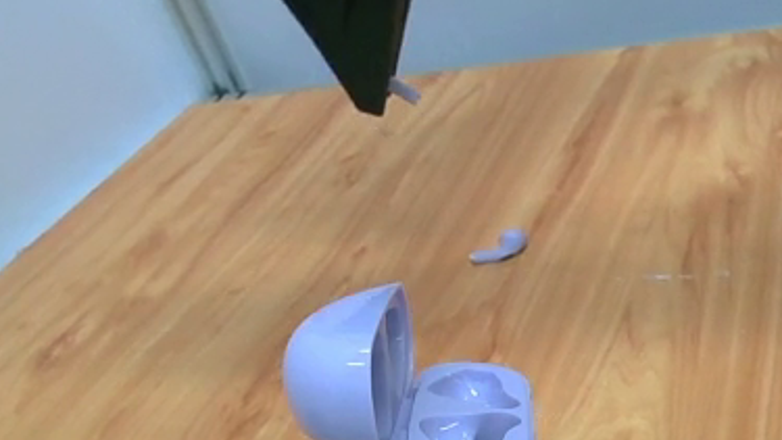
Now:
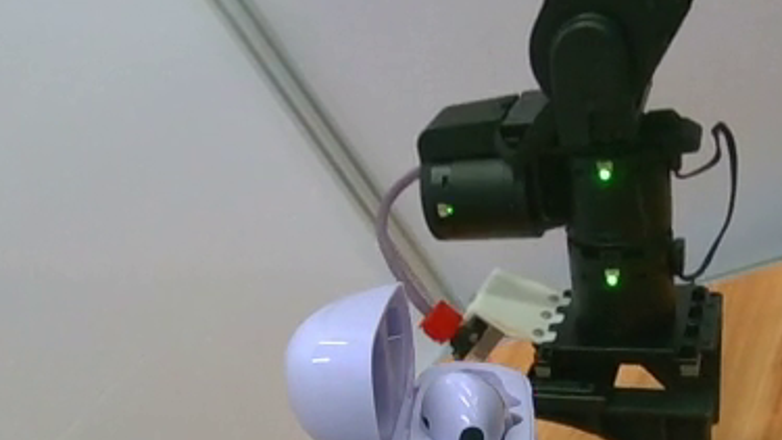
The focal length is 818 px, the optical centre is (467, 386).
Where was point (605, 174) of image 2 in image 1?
moved
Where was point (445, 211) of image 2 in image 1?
moved
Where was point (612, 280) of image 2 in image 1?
moved
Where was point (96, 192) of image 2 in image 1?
out of view
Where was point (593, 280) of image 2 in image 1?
moved
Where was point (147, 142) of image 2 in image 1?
out of view
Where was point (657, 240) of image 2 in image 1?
moved
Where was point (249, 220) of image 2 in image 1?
out of view
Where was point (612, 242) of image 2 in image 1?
moved
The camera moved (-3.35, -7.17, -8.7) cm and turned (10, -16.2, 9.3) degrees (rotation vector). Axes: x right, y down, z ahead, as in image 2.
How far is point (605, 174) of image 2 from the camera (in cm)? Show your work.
Same point in image 1: it moved, so can't triangulate
Estimated depth: about 38.5 cm
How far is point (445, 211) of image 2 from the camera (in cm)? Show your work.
Same point in image 1: it moved, so can't triangulate
Estimated depth: about 42.6 cm
